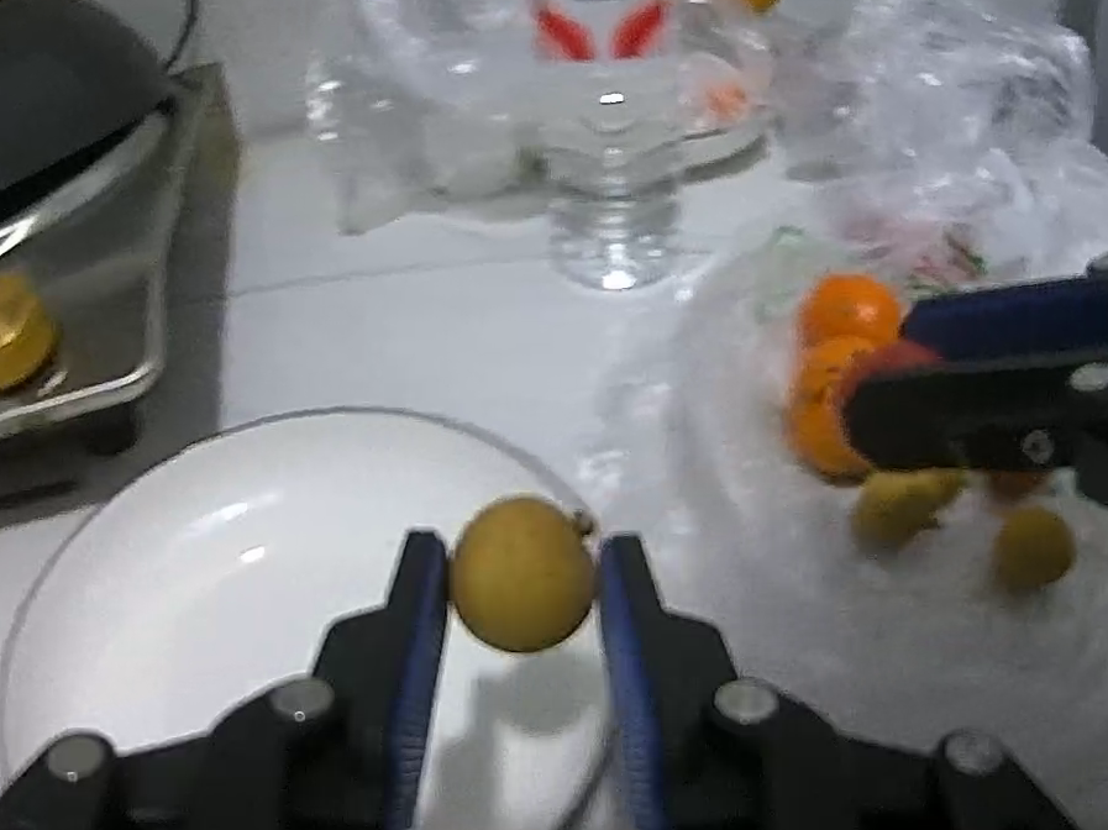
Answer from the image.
**Question:** What's the depth of the small yellow fruit located at (525, 572) in this frame, in cm?
**Answer:** 11.1

**Question:** Give me the width of the small yellow fruit located at (525, 572), please. Give it in cm.
**Answer:** 2.2

**Question:** how far apart the small yellow fruit located at (525, 572) and the white plate located at (203, 583)
Give it in cm.
**Answer:** 15.6

